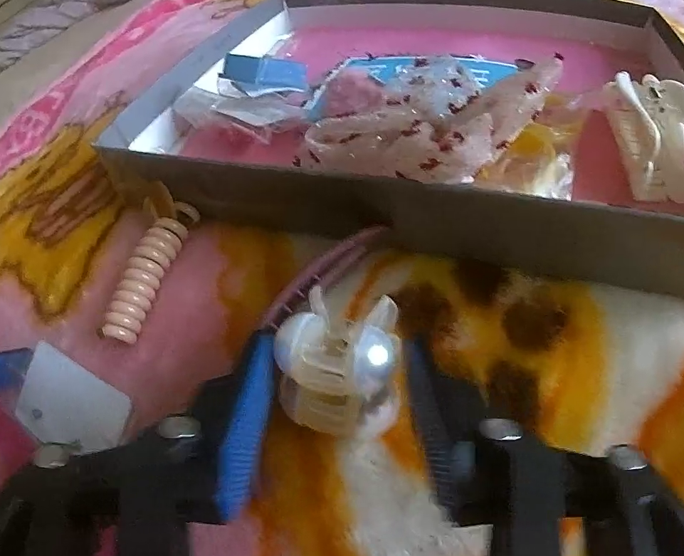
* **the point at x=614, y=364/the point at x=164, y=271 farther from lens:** The point at x=164, y=271.
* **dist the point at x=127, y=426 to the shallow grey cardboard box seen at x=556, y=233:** 16.6 cm.
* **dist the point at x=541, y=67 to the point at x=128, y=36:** 47.8 cm.
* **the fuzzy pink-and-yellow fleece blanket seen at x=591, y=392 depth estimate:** 12.3 cm.
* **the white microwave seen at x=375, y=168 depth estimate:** Can't see any white microwave.
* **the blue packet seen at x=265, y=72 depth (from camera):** 21.2 cm.
